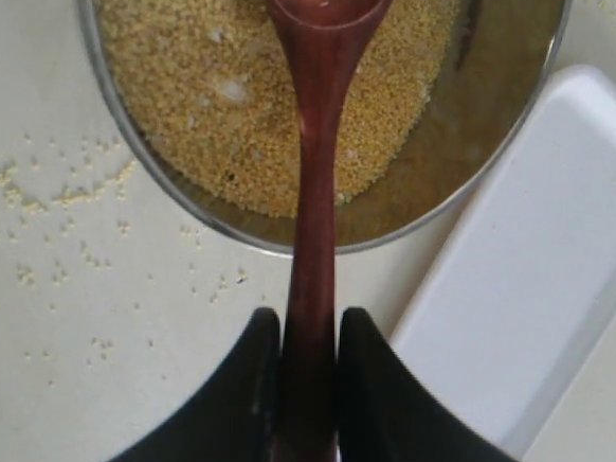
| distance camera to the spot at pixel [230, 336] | 23.4 cm. |
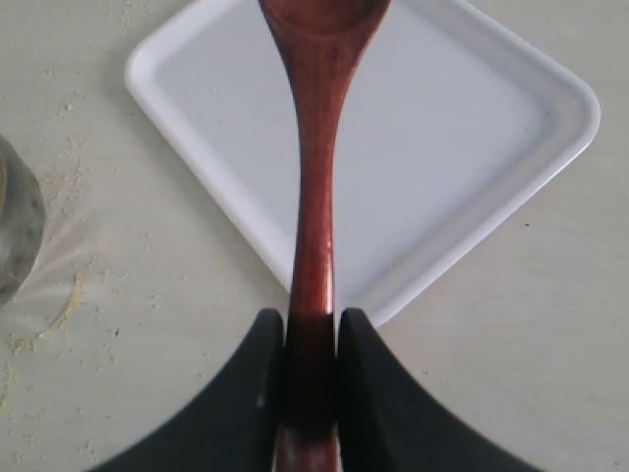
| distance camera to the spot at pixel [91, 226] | 31.7 cm. |
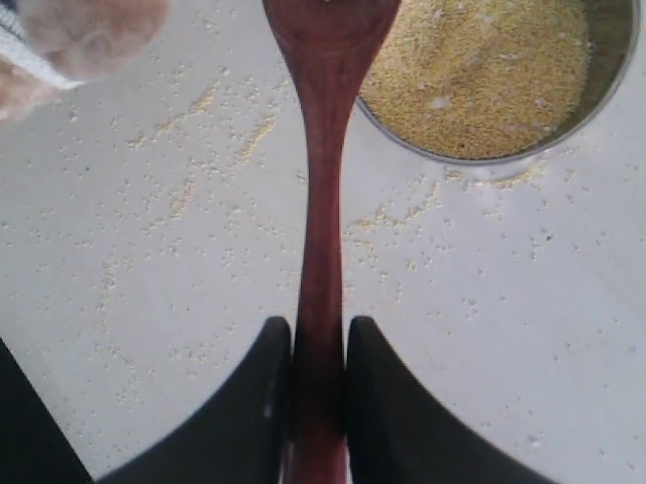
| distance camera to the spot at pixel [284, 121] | 32.6 cm. |
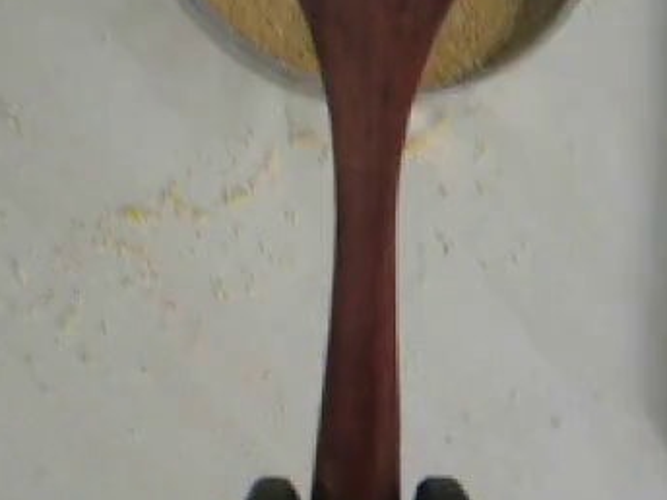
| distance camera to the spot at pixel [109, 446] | 31.3 cm. |
